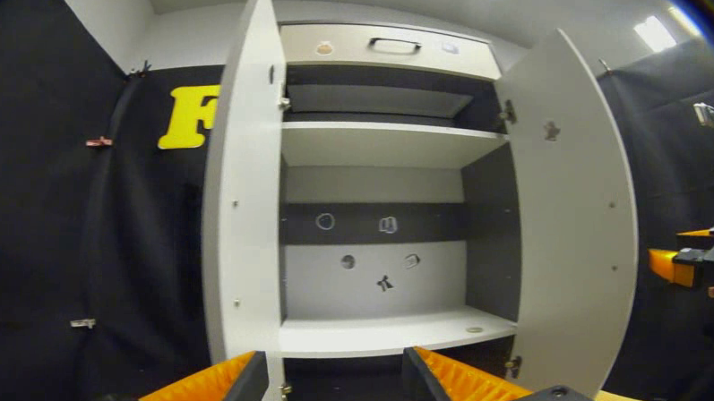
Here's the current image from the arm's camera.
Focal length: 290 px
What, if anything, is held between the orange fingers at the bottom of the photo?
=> Nothing
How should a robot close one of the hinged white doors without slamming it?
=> Push it slowly and gently
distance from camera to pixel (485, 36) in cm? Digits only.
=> 177.6
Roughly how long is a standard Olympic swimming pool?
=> An Olympic swimming pool is 50 metres long.
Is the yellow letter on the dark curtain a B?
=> No, it's an F
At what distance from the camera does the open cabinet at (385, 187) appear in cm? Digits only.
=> 84.0
